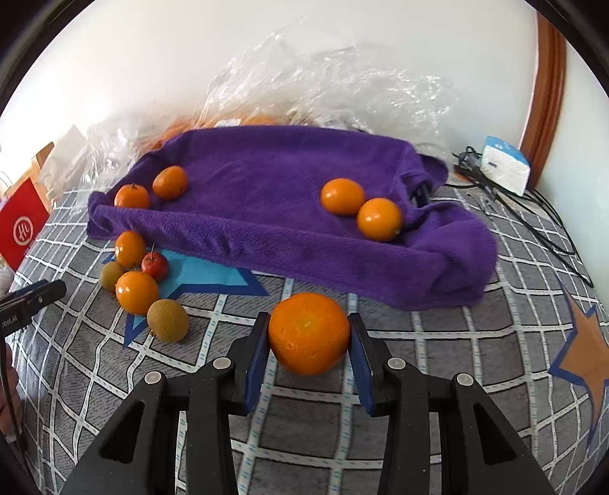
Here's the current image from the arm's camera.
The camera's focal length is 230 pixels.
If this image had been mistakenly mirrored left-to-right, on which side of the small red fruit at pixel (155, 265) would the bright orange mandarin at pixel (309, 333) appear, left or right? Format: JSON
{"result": "left"}

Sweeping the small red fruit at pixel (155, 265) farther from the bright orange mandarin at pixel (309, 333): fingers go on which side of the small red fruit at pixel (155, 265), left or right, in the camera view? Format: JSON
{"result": "right"}

